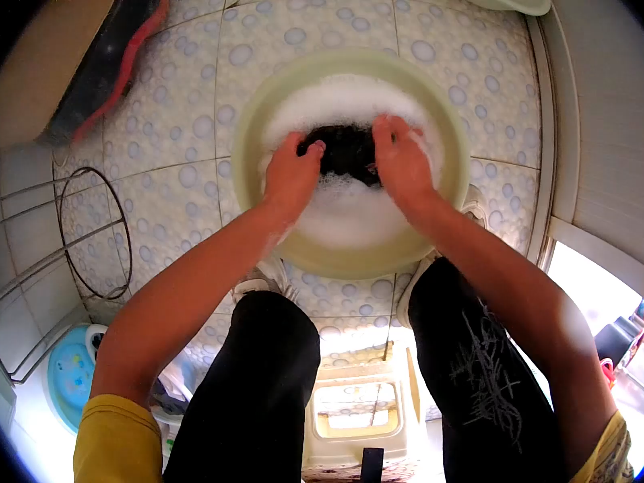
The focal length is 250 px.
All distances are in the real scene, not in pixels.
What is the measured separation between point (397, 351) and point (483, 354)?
29.2 cm

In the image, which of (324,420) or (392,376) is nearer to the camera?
(392,376)

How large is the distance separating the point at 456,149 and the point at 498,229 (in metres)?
0.231

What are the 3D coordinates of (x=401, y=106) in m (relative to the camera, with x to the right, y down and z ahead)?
(0.102, -0.180, 0.281)

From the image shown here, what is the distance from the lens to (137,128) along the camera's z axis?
34.2 centimetres

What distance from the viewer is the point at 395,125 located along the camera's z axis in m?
0.272

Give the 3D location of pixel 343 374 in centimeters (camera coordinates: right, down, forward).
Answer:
(3.8, 24.8, 41.3)

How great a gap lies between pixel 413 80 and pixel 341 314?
0.405 m

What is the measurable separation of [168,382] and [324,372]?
348 millimetres

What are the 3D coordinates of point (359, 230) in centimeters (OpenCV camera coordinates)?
(5.2, -1.5, 33.7)

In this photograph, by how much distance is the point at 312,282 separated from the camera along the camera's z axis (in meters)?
0.433

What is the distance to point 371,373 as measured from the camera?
0.407 m

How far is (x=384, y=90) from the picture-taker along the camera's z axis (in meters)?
0.277

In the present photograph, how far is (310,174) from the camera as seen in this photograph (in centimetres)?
25.8

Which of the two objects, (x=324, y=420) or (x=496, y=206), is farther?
(x=324, y=420)

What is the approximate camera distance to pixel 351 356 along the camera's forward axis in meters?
0.491

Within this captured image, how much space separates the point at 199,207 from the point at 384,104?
1.115 ft

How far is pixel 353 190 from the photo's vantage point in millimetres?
335

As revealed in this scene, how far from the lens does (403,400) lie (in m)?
0.351

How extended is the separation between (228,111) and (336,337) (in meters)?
0.464
